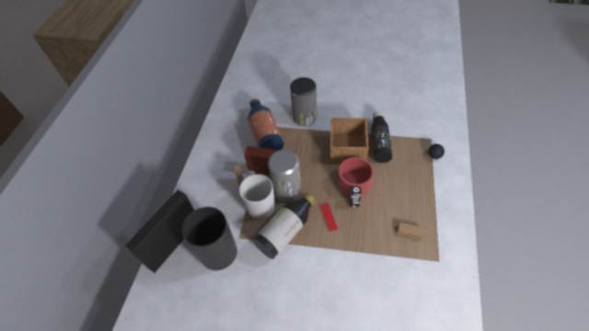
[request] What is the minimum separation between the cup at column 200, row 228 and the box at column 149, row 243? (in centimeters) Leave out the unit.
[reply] 4
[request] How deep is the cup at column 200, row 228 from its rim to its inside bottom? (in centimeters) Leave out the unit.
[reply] 12
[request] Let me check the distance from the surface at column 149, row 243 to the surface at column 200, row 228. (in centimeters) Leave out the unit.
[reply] 10
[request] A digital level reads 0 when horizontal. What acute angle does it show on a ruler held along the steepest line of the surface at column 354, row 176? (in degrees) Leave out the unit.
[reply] 1
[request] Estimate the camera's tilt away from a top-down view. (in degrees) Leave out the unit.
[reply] 36
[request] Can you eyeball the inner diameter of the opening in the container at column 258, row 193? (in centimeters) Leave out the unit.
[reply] 7
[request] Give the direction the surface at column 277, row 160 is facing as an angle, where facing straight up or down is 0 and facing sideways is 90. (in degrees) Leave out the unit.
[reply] 0
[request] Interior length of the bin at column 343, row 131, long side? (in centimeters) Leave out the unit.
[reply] 9
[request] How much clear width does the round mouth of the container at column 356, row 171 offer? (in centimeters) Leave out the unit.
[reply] 7
